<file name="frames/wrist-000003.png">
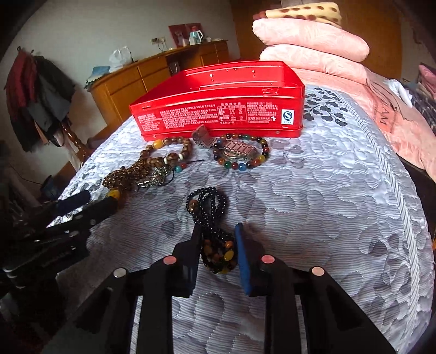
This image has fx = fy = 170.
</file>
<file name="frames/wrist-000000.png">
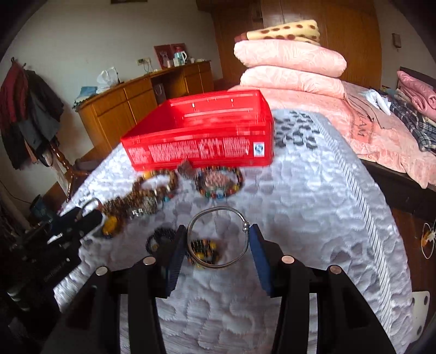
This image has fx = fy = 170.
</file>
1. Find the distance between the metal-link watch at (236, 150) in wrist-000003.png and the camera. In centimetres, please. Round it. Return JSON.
{"estimate_cm": 18}
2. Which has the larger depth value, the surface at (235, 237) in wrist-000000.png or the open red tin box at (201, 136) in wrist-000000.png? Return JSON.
{"estimate": "open red tin box at (201, 136) in wrist-000000.png"}
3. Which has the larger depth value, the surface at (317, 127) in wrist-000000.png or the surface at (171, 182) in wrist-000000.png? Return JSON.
{"estimate": "surface at (317, 127) in wrist-000000.png"}
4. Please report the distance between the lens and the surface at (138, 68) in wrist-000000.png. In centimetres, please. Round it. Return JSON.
{"estimate_cm": 168}
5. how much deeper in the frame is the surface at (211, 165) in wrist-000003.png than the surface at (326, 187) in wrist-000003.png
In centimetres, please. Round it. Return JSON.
{"estimate_cm": 5}
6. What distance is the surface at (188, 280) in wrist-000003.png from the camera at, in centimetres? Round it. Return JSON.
{"estimate_cm": 7}
